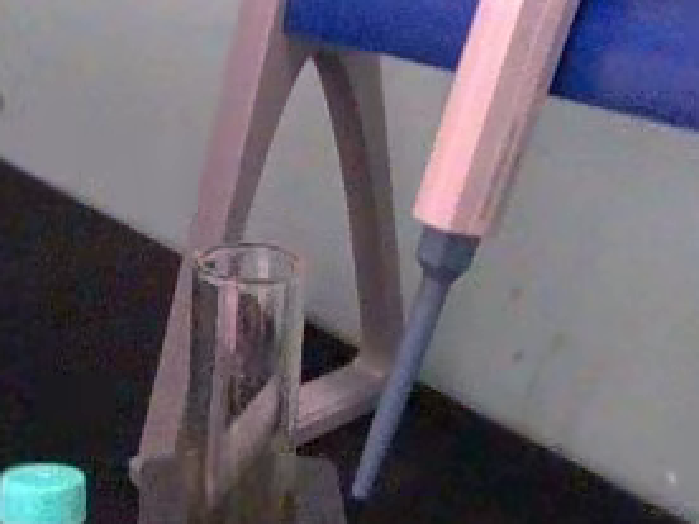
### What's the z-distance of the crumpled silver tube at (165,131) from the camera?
No crumpled silver tube visible

### Find a tube. Give the pixel, then the depth in m.
(246,403), 0.139 meters

